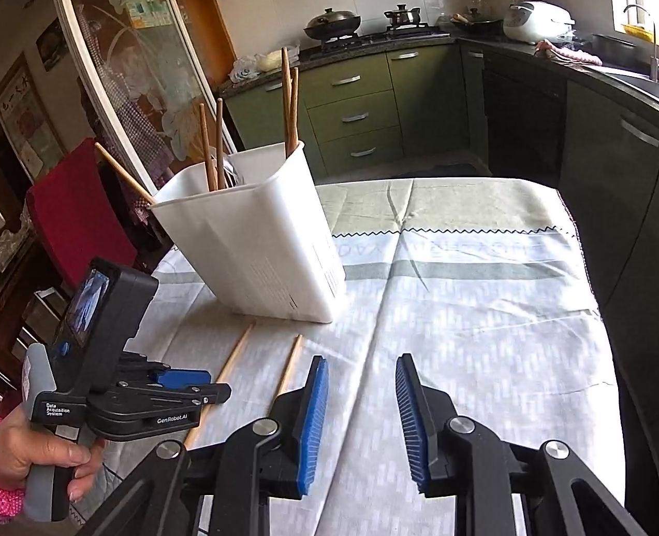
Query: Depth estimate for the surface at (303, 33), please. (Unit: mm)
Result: 1625 millimetres
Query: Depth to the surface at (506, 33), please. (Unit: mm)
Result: 960 millimetres
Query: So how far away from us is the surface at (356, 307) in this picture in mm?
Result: 301 millimetres
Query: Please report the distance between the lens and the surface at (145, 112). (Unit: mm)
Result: 876 millimetres
